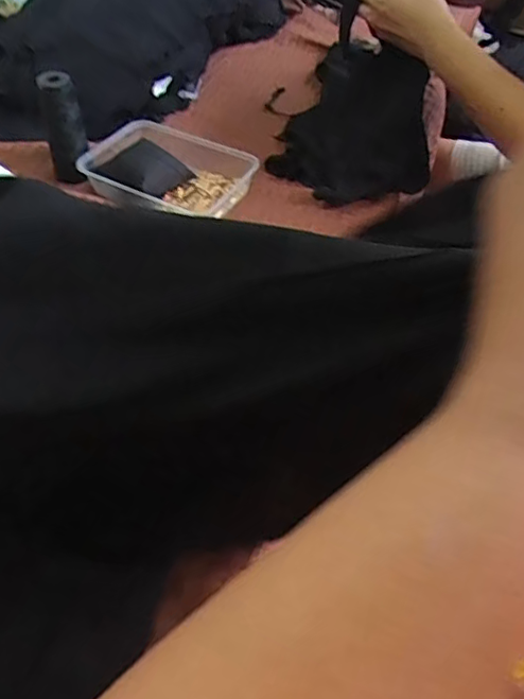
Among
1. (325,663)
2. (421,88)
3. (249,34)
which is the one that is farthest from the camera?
(249,34)

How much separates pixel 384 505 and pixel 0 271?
255 mm

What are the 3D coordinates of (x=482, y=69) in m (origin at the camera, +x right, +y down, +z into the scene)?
(0.232, -0.295, 0.621)

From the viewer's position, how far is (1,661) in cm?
36.0

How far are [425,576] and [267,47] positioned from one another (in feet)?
3.432

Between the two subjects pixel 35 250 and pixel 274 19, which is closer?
pixel 35 250

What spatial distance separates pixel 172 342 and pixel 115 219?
0.217 ft

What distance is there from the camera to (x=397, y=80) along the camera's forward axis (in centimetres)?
85.3

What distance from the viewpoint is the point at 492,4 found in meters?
0.845

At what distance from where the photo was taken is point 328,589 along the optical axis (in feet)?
0.388

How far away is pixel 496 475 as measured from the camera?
0.384 feet

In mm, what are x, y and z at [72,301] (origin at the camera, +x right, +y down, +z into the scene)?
(-93, -24, 301)

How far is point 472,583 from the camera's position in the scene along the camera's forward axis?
0.113m

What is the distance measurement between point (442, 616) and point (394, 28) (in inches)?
28.47

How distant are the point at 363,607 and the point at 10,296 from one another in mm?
254

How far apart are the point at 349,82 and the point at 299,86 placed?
0.265 ft

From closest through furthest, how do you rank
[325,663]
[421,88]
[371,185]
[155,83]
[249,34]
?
[325,663]
[371,185]
[155,83]
[421,88]
[249,34]

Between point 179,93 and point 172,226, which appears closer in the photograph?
point 172,226

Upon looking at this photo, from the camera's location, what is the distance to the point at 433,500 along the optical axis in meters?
0.119

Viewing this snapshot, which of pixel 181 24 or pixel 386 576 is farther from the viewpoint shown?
pixel 181 24

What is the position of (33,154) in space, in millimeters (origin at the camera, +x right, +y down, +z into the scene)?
(-266, -227, 700)

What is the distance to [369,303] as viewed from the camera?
0.758 feet

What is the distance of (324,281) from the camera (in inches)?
9.63
